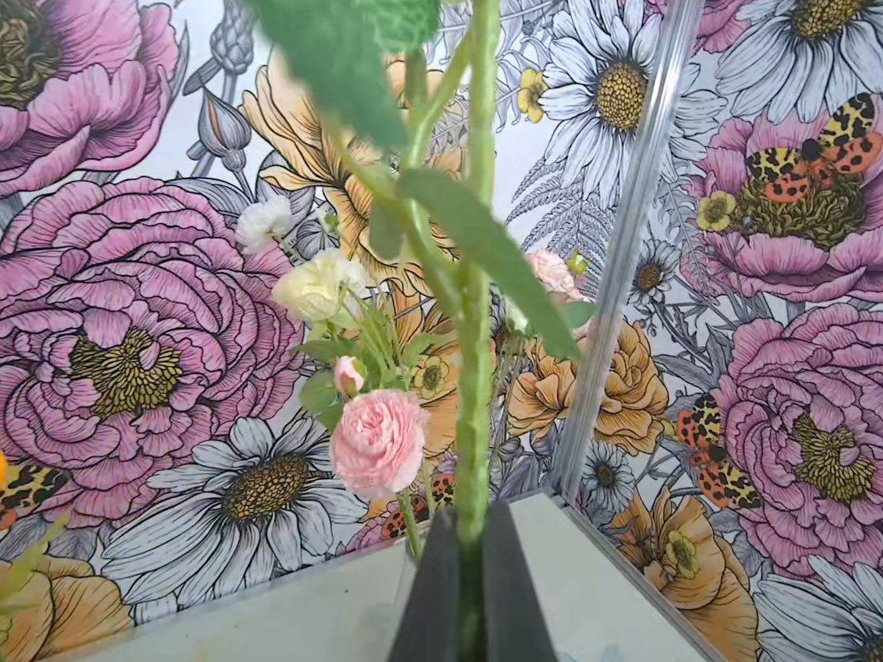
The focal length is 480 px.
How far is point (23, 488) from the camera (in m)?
0.482
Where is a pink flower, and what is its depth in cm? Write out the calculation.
Pixel: (382, 430)
Edge pixels: (332, 435), (422, 450)
Span in the image = √((422 − 332)² + (450 − 435)²) = 91 px
Real span ≈ 7.1 cm
Depth = focal length × real span / span in the image = 480 × 7.1 / 91 = 37.5 cm
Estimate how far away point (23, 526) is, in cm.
49.1
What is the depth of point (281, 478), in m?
0.637
